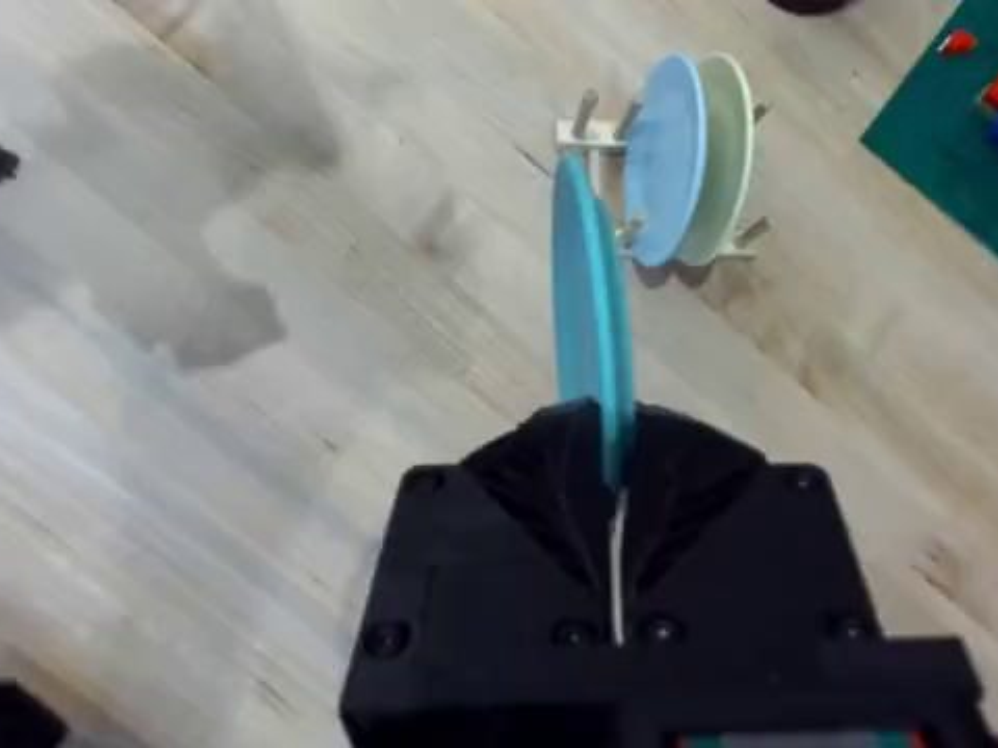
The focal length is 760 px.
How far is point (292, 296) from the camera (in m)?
0.447
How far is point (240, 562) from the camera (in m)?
0.431
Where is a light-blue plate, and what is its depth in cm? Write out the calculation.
Pixel: (666, 142)
Endpoints: (652, 264), (679, 55)
Apparent size = sqrt((679 - 652)**2 + (264 - 55)**2) = 211 px
Actual size ~ 10.8 cm
Distance = focal length * actual size / apparent size = 760 * 10.8 / 211 = 38.9 cm
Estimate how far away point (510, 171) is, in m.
0.474
